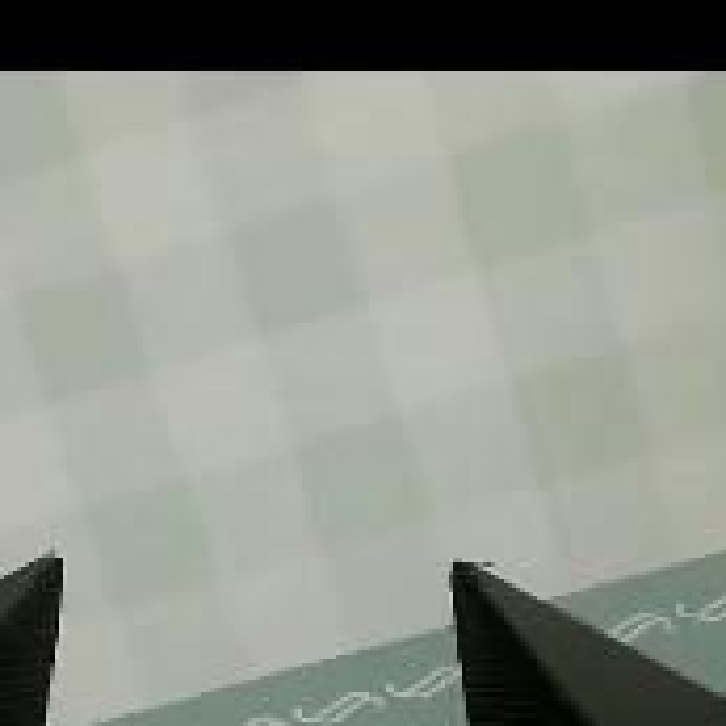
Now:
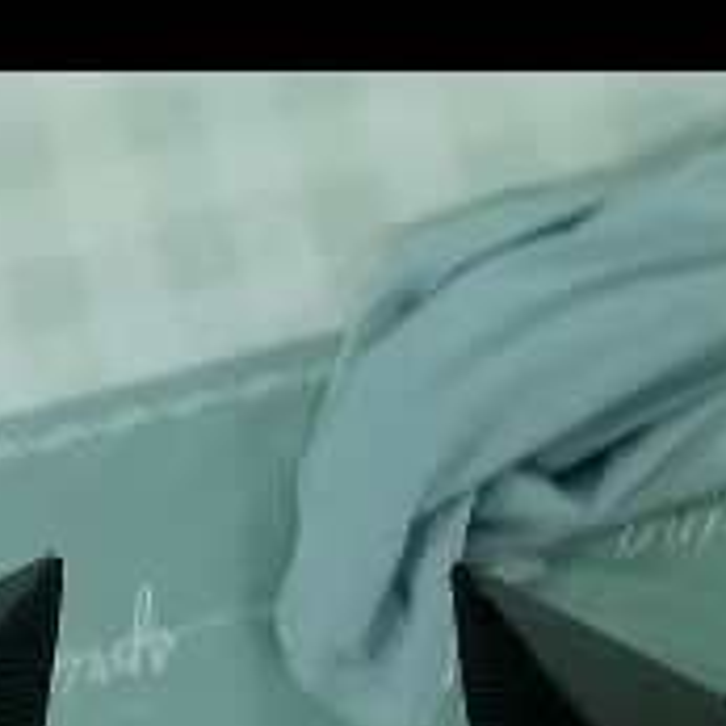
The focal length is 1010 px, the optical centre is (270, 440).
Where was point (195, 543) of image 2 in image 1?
out of view
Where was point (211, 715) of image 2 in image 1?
out of view
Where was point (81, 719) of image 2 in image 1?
out of view
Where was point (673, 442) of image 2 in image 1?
out of view
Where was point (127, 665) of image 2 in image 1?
out of view
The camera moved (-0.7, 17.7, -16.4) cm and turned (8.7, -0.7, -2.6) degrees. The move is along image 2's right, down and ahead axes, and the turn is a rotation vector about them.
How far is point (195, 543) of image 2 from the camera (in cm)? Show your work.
In image 1: out of view, so can't triangulate
Depth by eye ≈ 50.6 cm
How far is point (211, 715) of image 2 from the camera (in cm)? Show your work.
In image 1: out of view, so can't triangulate
Depth by eye ≈ 50.0 cm
